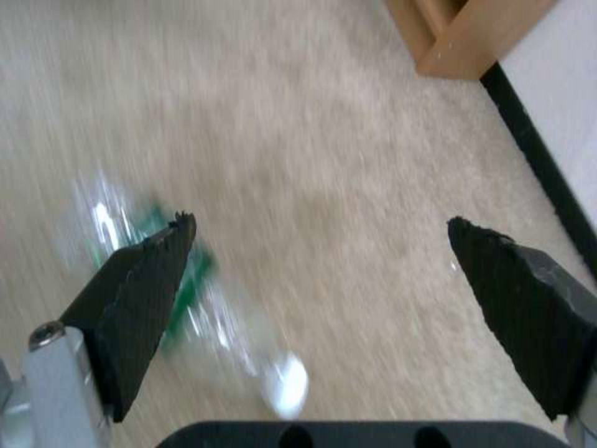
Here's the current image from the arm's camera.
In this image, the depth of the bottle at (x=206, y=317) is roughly 23 cm.
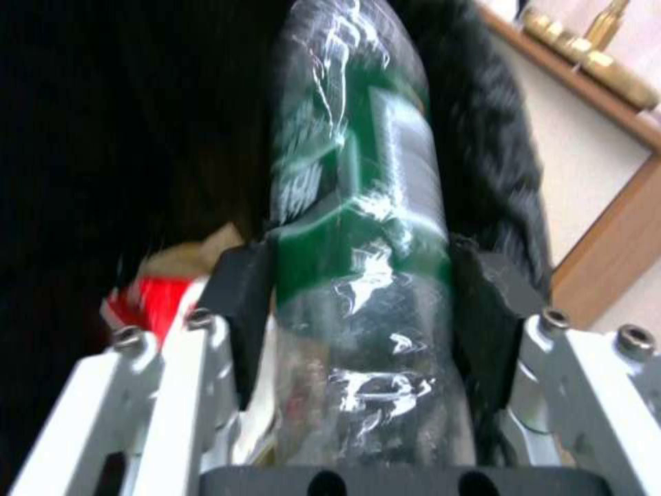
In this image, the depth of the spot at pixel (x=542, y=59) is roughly 49 cm.
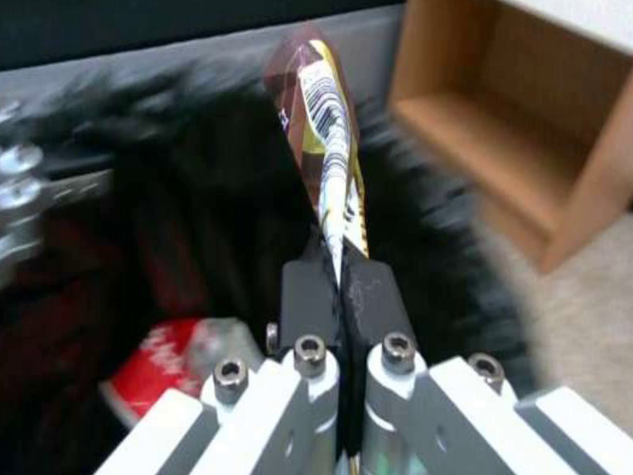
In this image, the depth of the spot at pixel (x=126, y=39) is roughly 58 cm.
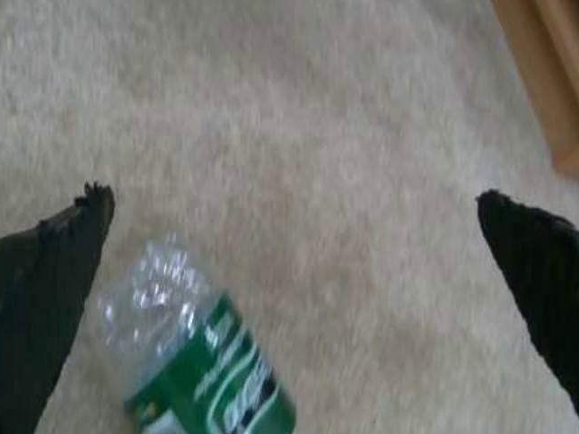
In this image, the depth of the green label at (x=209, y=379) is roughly 17 cm.
